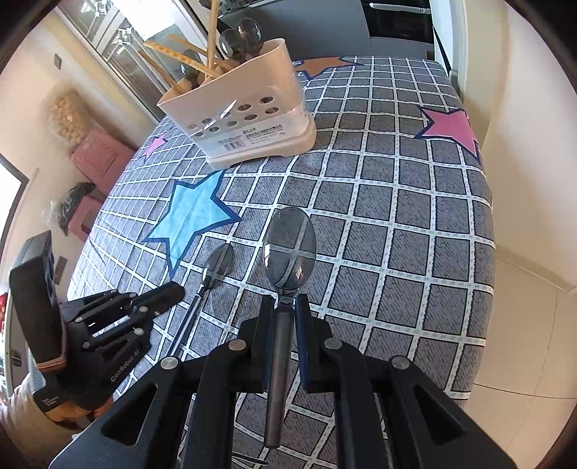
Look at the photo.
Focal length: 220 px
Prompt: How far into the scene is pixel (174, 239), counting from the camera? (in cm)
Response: Approximately 27 centimeters.

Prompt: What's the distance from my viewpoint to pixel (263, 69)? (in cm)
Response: Approximately 15 centimeters.

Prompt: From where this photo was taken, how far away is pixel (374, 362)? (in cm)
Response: Approximately 7 centimeters.

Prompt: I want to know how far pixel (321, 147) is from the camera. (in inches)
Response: Approximately 10 inches.

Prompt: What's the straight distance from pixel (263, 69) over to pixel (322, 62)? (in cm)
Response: Approximately 35 centimeters.

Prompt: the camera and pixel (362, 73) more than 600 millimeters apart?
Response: No.

